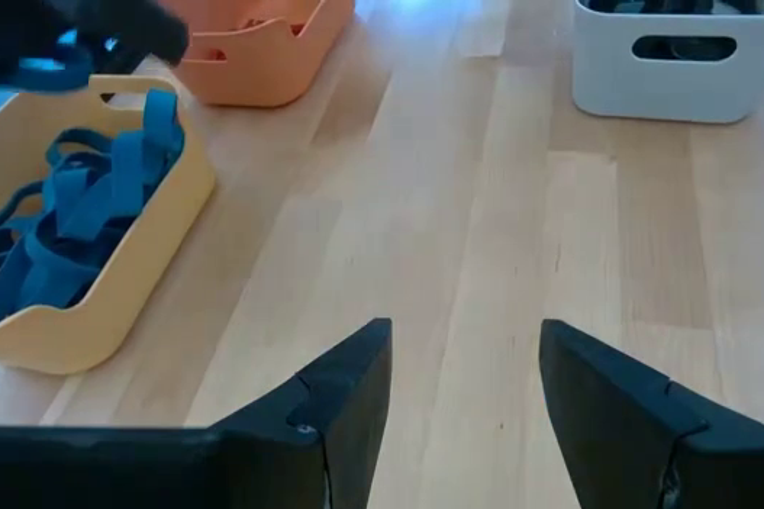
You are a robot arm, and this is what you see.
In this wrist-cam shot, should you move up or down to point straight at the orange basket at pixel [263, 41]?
Up
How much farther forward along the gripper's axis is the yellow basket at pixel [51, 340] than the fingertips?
Around 12.4 centimetres
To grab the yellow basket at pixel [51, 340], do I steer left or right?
Left
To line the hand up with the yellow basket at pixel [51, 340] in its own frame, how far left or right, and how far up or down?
20.7 centimetres to the left / 6.7 centimetres down
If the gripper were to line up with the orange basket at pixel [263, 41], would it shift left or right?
Left
